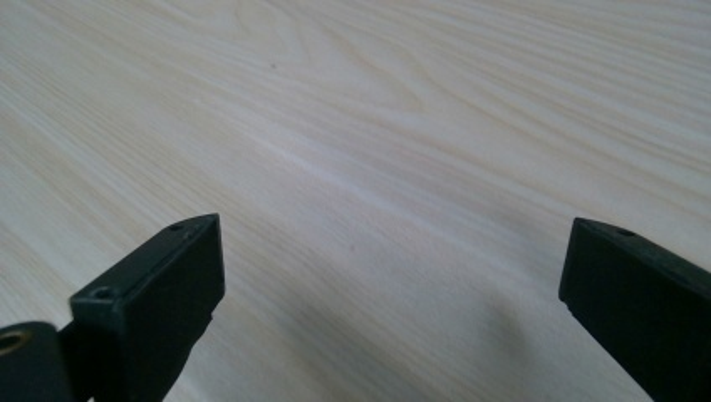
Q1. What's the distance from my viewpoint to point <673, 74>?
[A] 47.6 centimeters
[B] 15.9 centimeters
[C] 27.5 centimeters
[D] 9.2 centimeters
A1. B

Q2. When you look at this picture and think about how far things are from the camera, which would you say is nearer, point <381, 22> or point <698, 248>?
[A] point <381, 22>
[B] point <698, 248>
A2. B

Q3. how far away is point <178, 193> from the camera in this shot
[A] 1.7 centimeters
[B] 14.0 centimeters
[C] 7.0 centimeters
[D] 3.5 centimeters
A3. B

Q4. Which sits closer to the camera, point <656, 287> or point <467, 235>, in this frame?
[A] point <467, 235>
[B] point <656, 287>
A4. B

